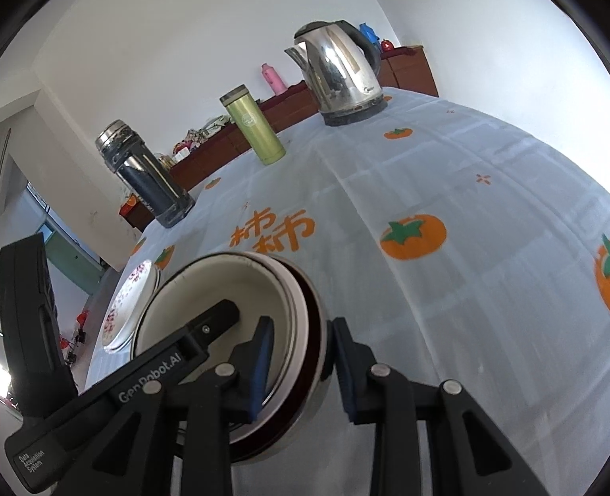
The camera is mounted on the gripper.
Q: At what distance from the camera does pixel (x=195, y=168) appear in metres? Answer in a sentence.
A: In this image, the depth of pixel (x=195, y=168) is roughly 2.141 m.
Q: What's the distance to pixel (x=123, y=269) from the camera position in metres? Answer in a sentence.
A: In camera coordinates, pixel (x=123, y=269) has a depth of 3.287 m.
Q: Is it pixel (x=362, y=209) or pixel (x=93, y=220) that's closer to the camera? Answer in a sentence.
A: In the depth comparison of pixel (x=362, y=209) and pixel (x=93, y=220), the closer one is pixel (x=362, y=209).
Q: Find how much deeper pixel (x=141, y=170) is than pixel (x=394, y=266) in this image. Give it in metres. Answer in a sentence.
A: The front-to-back separation from pixel (x=394, y=266) back to pixel (x=141, y=170) is 0.281 m.
